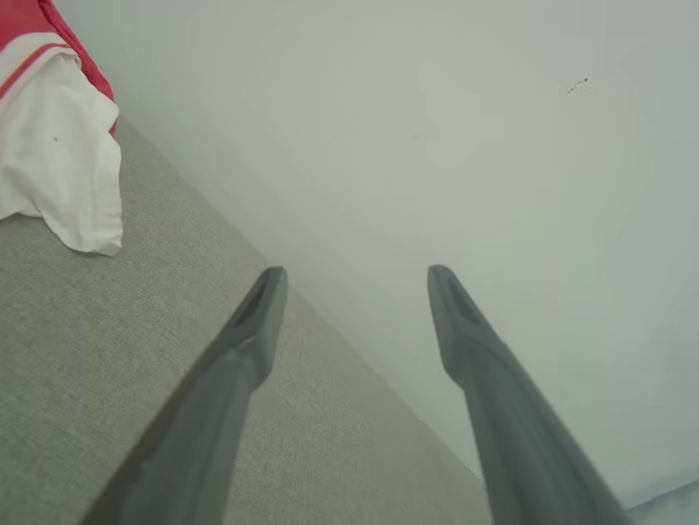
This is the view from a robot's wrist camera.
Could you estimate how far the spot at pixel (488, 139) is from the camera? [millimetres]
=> 577
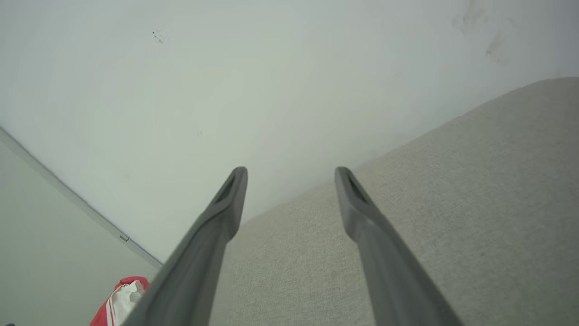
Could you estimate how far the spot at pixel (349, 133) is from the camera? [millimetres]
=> 612
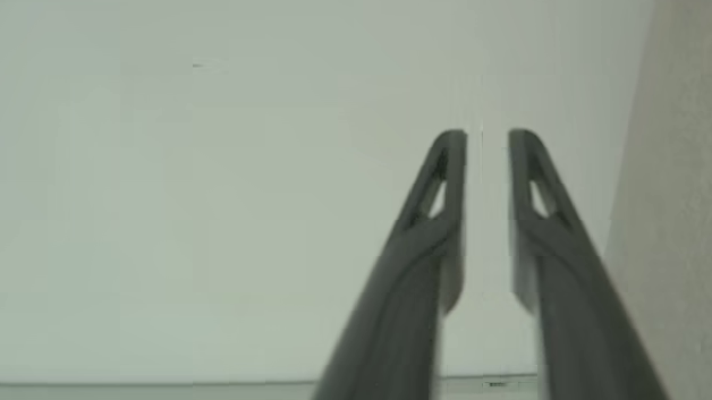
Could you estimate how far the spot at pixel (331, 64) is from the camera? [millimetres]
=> 636
